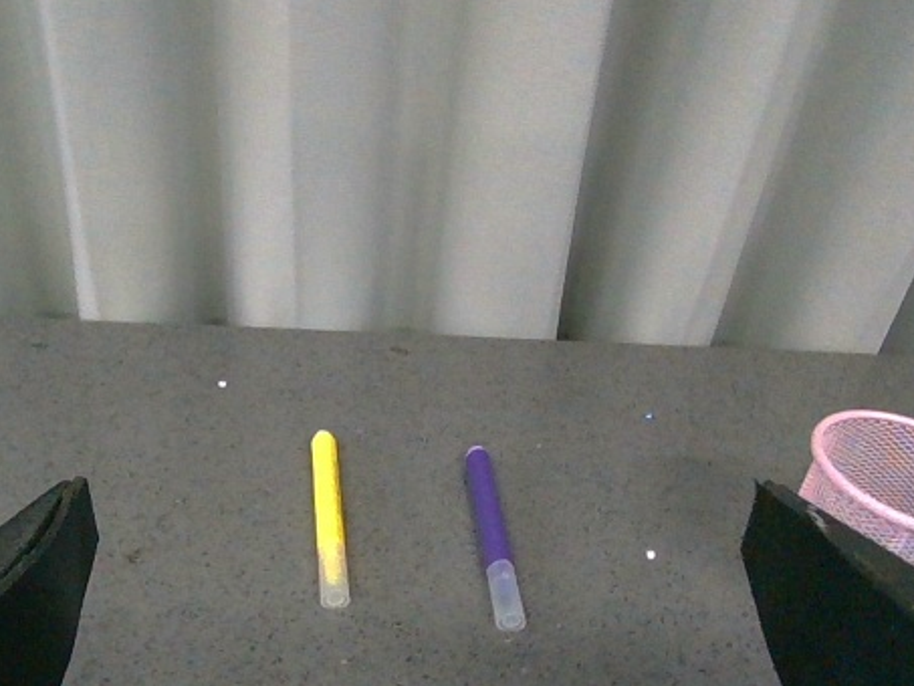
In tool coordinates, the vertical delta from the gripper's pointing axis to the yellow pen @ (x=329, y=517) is ten inches down.
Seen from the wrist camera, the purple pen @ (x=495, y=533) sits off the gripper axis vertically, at ten inches down.
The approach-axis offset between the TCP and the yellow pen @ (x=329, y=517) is eleven inches.
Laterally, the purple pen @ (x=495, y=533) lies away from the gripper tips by three inches to the right.
